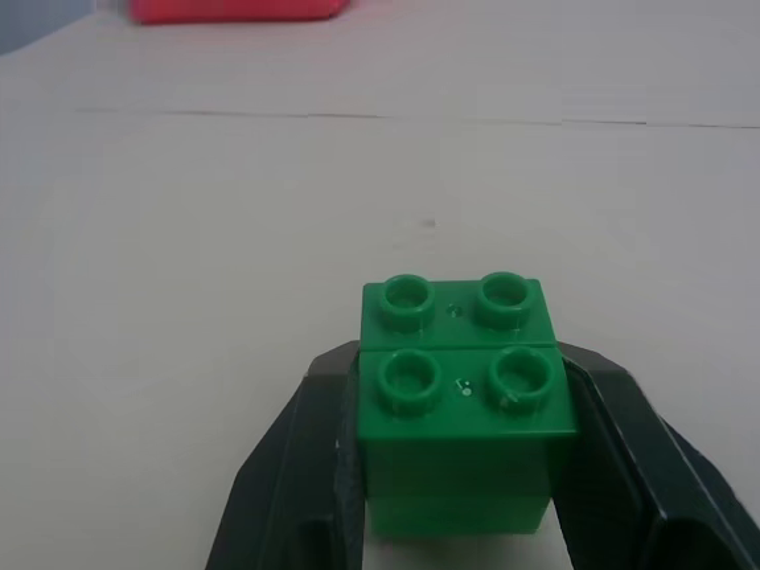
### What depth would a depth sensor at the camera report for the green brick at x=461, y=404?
7.5 centimetres

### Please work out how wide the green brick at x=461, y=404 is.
2.9 centimetres

